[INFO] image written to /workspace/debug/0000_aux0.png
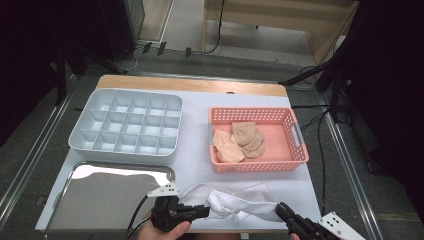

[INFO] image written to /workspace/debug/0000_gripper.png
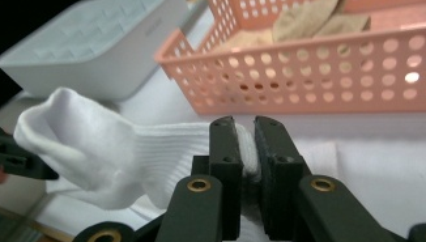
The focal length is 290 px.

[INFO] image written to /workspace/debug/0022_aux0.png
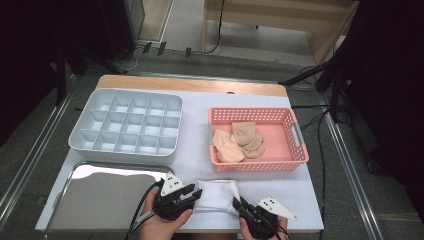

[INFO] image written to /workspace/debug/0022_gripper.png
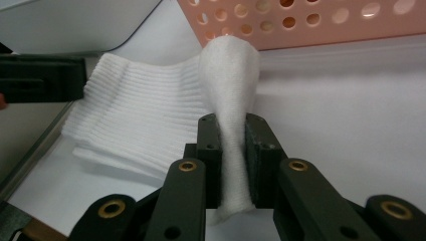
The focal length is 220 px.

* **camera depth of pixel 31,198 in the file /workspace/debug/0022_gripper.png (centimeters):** 16.9
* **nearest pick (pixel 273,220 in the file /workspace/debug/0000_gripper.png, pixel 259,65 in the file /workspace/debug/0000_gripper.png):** pixel 273,220 in the file /workspace/debug/0000_gripper.png
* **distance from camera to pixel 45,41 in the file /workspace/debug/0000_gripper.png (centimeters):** 59.2
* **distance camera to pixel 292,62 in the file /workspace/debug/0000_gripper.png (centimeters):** 22.8
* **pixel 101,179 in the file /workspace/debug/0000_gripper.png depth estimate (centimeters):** 19.1
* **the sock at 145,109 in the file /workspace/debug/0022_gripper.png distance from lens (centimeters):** 15.8
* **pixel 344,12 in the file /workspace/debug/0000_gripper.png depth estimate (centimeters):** 36.8
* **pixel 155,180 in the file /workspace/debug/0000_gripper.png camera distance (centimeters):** 17.8
